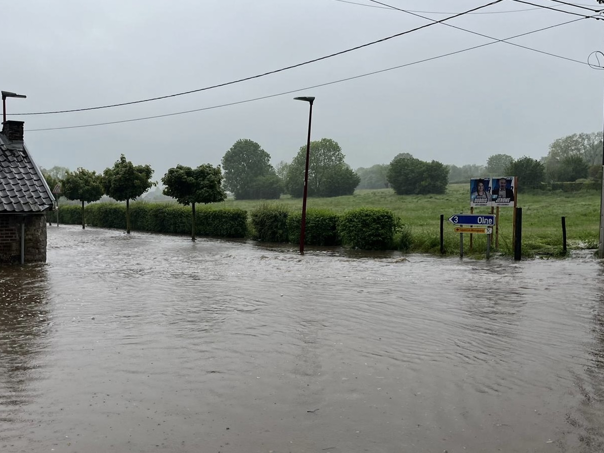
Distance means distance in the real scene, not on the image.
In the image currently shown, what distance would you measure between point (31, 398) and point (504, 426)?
4.38 m

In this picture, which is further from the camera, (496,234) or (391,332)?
(496,234)

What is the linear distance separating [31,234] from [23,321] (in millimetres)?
8469

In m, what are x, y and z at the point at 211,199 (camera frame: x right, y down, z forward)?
(-5.11, -1.54, 32.07)

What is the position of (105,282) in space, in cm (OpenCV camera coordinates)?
(-483, 137, 1375)

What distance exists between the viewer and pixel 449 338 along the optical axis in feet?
27.2

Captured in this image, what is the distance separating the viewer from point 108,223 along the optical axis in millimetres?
47708

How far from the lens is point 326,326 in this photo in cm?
897

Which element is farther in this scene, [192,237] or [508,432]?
[192,237]

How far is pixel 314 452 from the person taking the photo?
174 inches

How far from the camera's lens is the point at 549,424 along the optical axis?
5104mm

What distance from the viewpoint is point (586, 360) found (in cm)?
721

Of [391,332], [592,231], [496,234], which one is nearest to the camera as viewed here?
[391,332]

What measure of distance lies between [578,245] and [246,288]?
13986 millimetres

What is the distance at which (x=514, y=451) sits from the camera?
4.54 m

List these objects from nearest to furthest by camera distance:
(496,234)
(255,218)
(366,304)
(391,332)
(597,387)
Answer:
(597,387), (391,332), (366,304), (496,234), (255,218)

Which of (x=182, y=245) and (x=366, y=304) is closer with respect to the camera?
(x=366, y=304)

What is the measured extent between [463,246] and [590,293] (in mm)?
9334

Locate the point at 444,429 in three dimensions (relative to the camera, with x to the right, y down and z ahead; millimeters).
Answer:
(1204, 1724, 4943)

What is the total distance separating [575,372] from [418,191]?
6590 cm

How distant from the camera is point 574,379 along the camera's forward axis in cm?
641

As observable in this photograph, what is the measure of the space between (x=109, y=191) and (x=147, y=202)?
6114 millimetres

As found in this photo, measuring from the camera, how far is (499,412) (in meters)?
5.36
